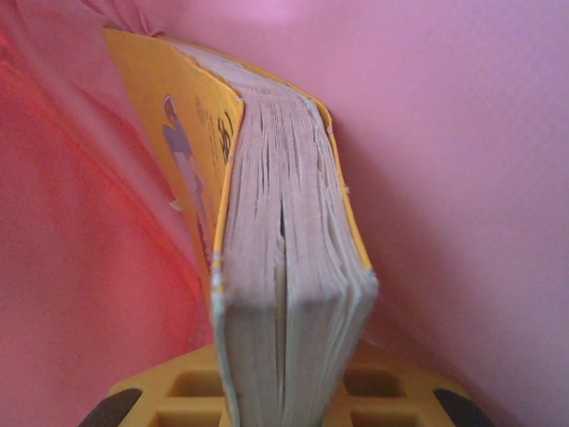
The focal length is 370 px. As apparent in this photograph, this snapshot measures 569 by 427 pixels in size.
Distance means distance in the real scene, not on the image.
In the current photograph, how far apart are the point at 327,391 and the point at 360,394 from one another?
2.2 cm

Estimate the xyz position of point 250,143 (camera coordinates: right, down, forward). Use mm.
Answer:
(-6, -13, 69)

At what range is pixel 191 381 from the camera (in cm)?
7.2

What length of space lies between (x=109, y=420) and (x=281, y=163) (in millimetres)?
49

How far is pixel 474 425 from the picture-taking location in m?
0.053

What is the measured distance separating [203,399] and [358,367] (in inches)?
1.19

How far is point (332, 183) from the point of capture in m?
0.063

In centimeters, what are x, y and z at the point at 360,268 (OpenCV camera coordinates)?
(1.1, 0.8, 5.2)

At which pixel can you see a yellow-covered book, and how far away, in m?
(278, 273), 0.051 m

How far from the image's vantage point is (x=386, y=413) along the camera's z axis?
0.191 feet

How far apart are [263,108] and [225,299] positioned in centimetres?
4.4

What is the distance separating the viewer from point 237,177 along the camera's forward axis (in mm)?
62

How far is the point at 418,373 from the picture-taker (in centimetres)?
6.8

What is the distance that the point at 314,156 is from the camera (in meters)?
0.067

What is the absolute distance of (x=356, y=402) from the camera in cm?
5.9
